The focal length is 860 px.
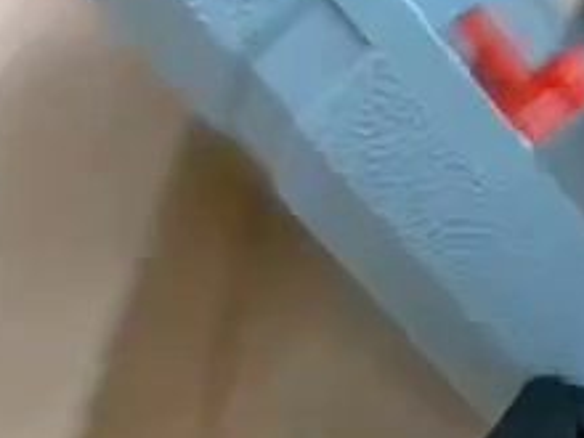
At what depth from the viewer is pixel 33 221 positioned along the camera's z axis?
19.9cm

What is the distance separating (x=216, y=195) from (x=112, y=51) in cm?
4.4

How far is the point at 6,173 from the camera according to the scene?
20.1 centimetres

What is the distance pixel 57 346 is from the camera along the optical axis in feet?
0.615

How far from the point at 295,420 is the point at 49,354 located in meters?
0.057

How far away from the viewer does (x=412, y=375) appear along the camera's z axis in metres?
0.235

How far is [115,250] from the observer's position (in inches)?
8.10

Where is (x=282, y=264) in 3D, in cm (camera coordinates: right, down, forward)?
(-0.1, 1.2, 23.0)

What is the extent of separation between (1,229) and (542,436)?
14.1 cm

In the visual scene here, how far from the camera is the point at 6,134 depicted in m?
0.206

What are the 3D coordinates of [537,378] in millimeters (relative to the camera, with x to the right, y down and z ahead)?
(30, 20, 102)

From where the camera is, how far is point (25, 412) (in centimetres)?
17.7

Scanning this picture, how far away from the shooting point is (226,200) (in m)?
0.230

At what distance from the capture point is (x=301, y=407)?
0.692ft

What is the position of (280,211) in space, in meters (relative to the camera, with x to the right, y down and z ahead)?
(-0.002, -0.002, 0.239)
